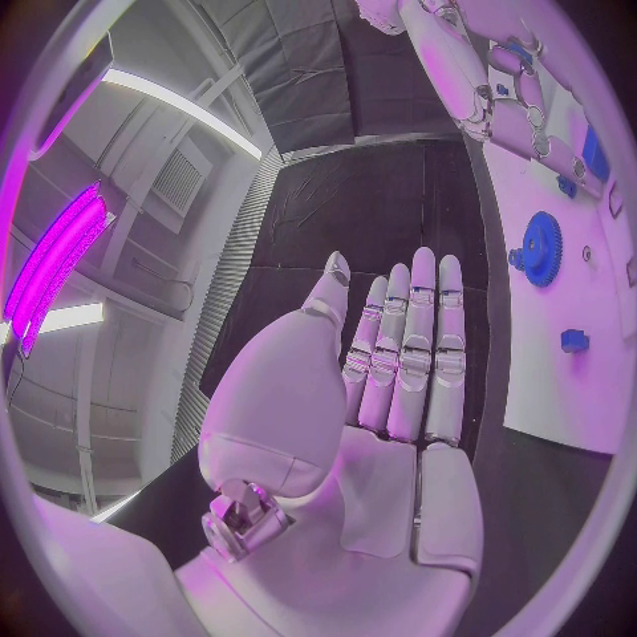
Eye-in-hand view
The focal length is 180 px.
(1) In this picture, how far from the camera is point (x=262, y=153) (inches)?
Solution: 63.9 inches, roughly.
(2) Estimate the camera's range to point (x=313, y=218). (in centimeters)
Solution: Roughly 96.3 centimeters from the viewpoint.
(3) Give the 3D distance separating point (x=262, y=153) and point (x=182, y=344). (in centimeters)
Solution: Close to 178.8 centimeters.
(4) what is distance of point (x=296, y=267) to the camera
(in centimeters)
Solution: That's 92.4 centimeters.
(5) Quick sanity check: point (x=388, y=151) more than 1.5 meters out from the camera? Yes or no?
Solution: No
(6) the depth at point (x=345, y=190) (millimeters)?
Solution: 919 millimeters from the camera.
